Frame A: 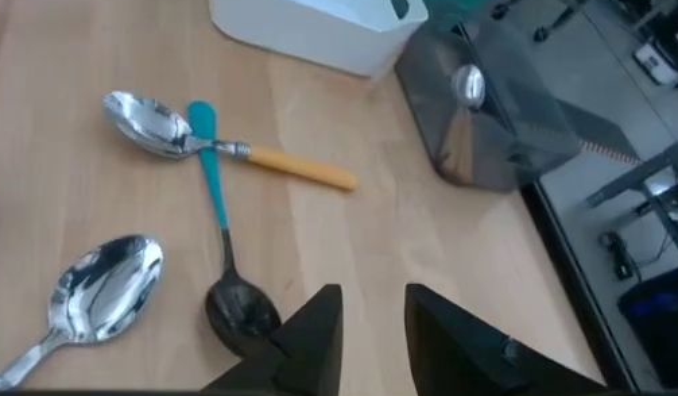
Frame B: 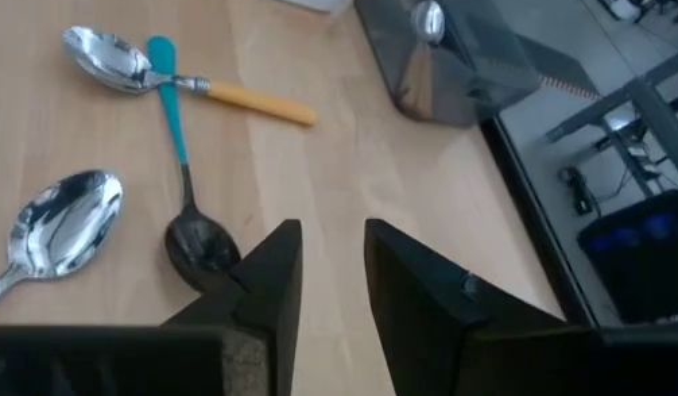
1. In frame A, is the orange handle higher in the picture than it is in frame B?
No.
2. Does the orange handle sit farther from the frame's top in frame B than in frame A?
No.
